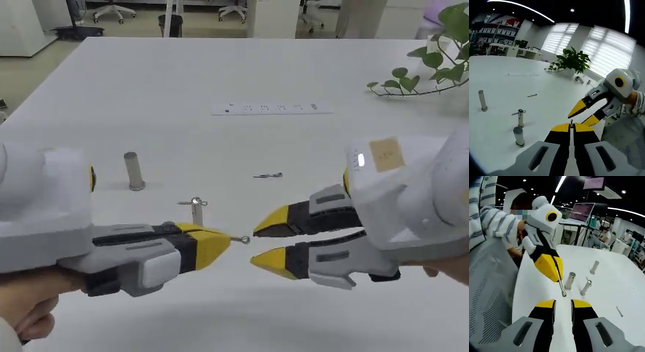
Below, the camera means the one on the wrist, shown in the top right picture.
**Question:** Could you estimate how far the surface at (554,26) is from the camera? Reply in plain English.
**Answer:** Seen from the camera, the surface at (554,26) lies at a depth of 332.5 cm.

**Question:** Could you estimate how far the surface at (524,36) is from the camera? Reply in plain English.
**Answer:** Seen from the camera, the surface at (524,36) lies at a depth of 391.3 cm.

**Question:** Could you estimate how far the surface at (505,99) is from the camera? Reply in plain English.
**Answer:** Seen from the camera, the surface at (505,99) lies at a depth of 25.1 cm.

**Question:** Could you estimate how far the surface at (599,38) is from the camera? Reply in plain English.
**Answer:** Seen from the camera, the surface at (599,38) lies at a depth of 197.8 cm.

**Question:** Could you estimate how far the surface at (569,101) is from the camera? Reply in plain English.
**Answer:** Seen from the camera, the surface at (569,101) lies at a depth of 42.5 cm.

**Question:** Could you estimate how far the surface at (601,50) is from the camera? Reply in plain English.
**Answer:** Seen from the camera, the surface at (601,50) lies at a depth of 199.7 cm.

